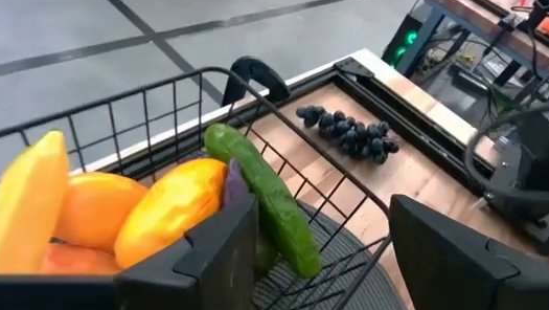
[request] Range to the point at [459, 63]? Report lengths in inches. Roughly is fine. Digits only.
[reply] 93
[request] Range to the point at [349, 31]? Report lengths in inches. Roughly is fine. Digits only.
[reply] 104
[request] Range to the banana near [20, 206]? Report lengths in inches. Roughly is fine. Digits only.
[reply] 8
